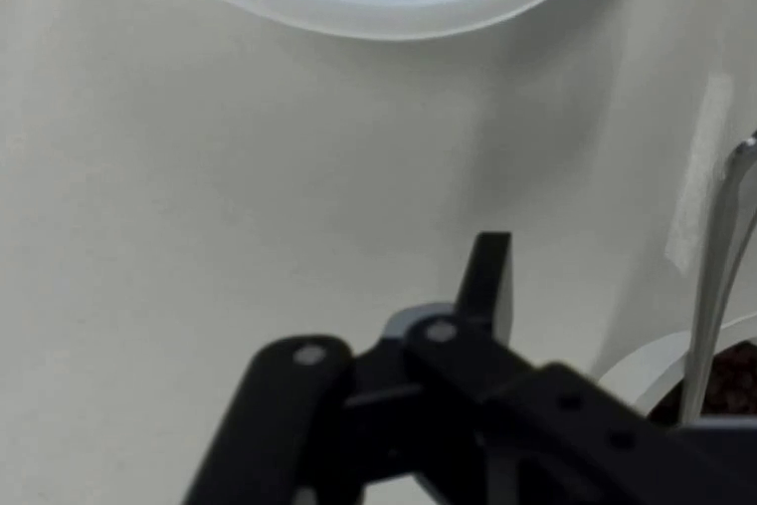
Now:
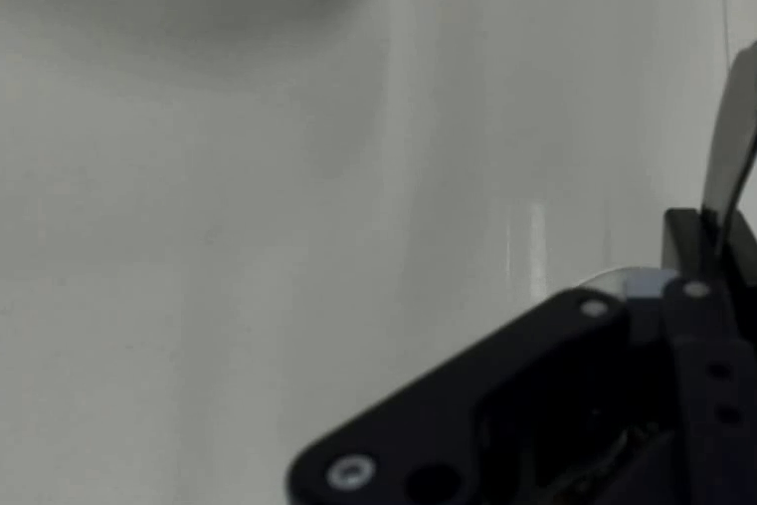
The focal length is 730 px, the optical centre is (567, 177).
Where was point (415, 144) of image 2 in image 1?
[624, 155]
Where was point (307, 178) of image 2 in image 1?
[527, 181]
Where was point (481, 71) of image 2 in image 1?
[702, 85]
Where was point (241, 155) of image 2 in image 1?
[478, 159]
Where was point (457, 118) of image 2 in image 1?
[668, 131]
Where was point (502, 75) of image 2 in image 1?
[721, 89]
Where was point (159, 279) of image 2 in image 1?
[401, 258]
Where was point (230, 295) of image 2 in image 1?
[450, 275]
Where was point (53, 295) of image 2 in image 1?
[326, 264]
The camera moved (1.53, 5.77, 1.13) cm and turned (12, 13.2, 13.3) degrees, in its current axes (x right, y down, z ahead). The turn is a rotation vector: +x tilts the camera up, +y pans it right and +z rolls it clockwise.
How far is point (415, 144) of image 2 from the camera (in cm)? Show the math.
In image 1: (624, 155)
Lens distortion: small
Corrected for the turn = (624, 155) rotated by (-12, -13.2, -13.3) degrees = (467, 316)
Disparity in y = 316 − 144 = 172 px
Pixels from centre = 316 − 177 = 139 px
Depth = (focal length × move down − pixels from centre × move ahead) ÷ disparity = (730 × 5.77 − 139 × 1.13) ÷ 172 = (4212.1 − 157.07) ÷ 172 = 4055.03 ÷ 172 = 23.6 cm
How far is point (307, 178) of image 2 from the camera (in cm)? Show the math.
In image 1: (527, 181)
Lens distortion: small
Corrected for the turn = (527, 181) rotated by (-12, -13.2, -13.3) degrees = (371, 369)
Disparity in y = 369 − 178 = 191 px
Pixels from centre = 369 − 177 = 192 px
Depth = (focal length × move down − pixels from centre × move ahead) ÷ disparity = (730 × 5.77 − 192 × 1.13) ÷ 191 = (4212.1 − 216.96) ÷ 191 = 3995.14 ÷ 191 = 20.9 cm
